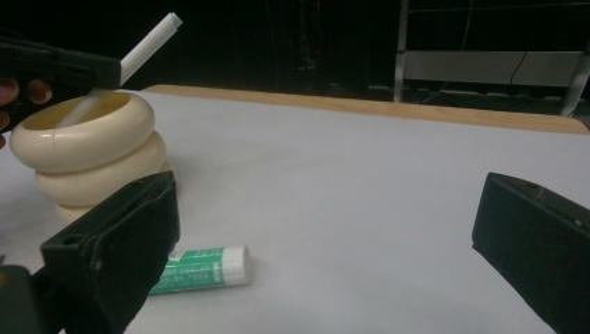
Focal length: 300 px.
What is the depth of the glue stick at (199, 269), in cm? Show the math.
True span ≈ 2.5 cm
Edge pixels: (197, 249), (201, 288)
Apparent span = √((201 − 197)² + (288 − 249)²) = 39 px
Distance = focal length × true span ÷ apparent span = 300 × 2.5 ÷ 39 = 19.2 cm
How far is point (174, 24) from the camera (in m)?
0.252
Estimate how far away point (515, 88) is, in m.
1.722
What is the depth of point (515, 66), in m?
1.386
